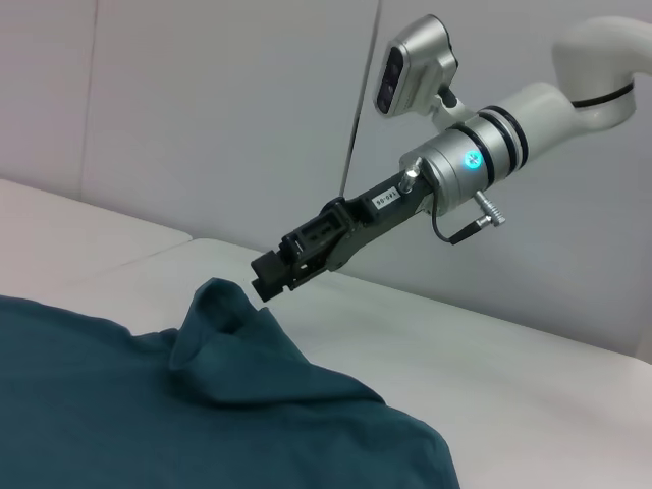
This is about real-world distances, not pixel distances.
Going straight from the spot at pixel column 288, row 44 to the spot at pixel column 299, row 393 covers 0.492 meters.
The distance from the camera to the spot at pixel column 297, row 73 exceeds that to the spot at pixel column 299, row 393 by 0.339 meters.
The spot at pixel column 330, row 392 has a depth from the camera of 0.463 meters.
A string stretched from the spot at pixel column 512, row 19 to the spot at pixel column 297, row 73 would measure 0.260 meters.
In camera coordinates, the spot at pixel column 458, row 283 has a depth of 0.791 meters.
